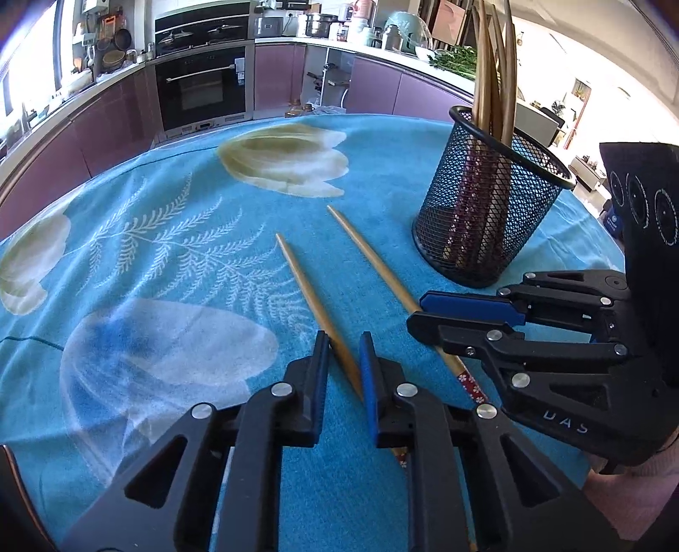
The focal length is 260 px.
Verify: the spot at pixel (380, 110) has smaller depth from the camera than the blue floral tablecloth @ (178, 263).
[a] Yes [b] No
b
